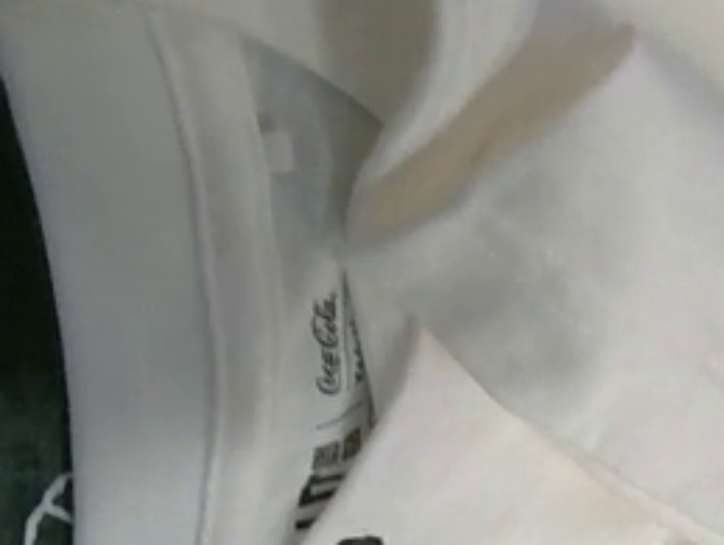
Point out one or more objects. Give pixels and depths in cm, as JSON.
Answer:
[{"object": "neck label", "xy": [339, 347], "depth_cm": 17.3}]

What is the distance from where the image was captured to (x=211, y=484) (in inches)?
6.66

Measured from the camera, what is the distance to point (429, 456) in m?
0.184

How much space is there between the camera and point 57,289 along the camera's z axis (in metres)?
0.145

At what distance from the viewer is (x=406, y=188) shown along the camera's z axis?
6.02 inches

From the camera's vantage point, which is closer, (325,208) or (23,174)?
(23,174)

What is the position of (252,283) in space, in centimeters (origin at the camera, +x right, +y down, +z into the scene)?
(-1.5, 0.2, 15.8)

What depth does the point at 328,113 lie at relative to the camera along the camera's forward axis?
0.155m

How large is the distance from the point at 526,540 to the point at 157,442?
0.270ft

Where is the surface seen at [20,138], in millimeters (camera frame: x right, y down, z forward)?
(-38, -15, 135)

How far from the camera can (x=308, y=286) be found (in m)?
0.164

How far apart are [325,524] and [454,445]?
0.025m

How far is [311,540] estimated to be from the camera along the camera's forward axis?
0.603 feet

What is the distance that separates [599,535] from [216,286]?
0.111m

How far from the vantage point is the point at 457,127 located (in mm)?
148

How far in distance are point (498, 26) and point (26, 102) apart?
0.055 metres
